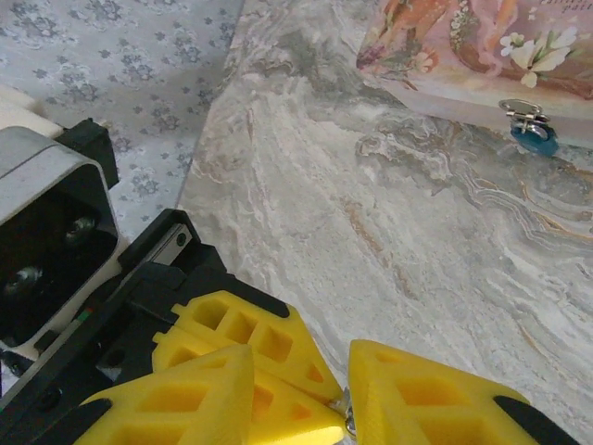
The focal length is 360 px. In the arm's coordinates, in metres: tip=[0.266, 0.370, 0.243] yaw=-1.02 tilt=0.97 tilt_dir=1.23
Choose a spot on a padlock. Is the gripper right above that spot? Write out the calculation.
Padlock: at (533, 139)
Going straight down, the gripper lands at: (515, 327)
Offset right in the image ≈ 0.037 m
Offset up in the image ≈ 0.116 m
Image right, in the arm's axes = (cos(yaw), sin(yaw)) = (cos(-1.02), sin(-1.02)) = (0.523, -0.852)
Image up, in the arm's axes = (-sin(yaw), cos(yaw)) = (0.852, 0.523)
Move = offset right · image right + offset up · image up = 0.037 · (0.523, -0.852) + 0.116 · (0.852, 0.523) = (0.118, 0.029) m
Target = tip + move = (0.266, 0.370) + (0.118, 0.029) = (0.384, 0.399) m
Distance to move = √(0.118² + 0.029²) = 0.122 m
Lined up (within 0.02 m)? 0.122 ≥ 0.02, so no
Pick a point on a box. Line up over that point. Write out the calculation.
Box: at (445, 43)
Going straight down, the gripper lands at: (515, 327)
Offset right in the image ≈ 0.007 m, ignoring height (the point only appears left of the landing spot because of the viewpoint)
Offset up in the image ≈ 0.176 m
Image right, in the arm's axes = (cos(yaw), sin(yaw)) = (cos(-1.02), sin(-1.02)) = (0.523, -0.852)
Image up, in the arm's axes = (-sin(yaw), cos(yaw)) = (0.852, 0.523)
Move = offset right · image right + offset up · image up = 0.007 · (0.523, -0.852) + 0.176 · (0.852, 0.523) = (0.154, 0.086) m
Target = tip + move = (0.266, 0.370) + (0.154, 0.086) = (0.420, 0.456) m
Distance to move = √(0.154² + 0.086²) = 0.176 m
Already lined up (within 0.02 m)? 0.176 ≥ 0.02, so no
